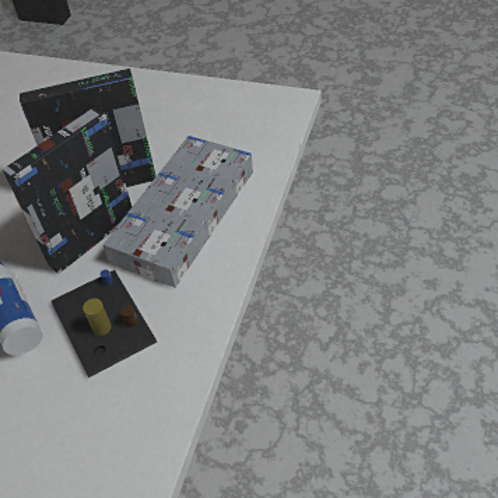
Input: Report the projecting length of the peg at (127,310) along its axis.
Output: 25 millimeters.
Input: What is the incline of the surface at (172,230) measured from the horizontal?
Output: 0°.
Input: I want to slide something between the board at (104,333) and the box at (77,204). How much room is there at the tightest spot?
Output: 42 millimeters.
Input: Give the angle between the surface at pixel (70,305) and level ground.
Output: 0°.
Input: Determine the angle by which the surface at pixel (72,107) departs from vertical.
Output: 0°.
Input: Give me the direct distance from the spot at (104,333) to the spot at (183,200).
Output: 218 millimeters.
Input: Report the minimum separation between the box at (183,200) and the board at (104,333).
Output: 10 millimeters.
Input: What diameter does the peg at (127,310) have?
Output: 17 millimeters.
